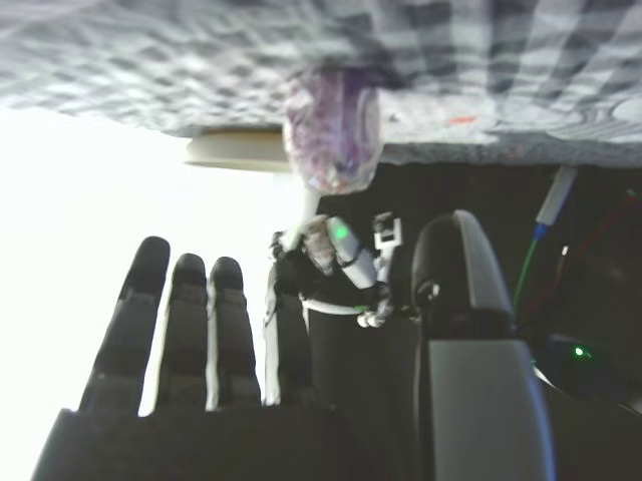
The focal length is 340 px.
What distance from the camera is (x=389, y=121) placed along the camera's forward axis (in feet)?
0.654
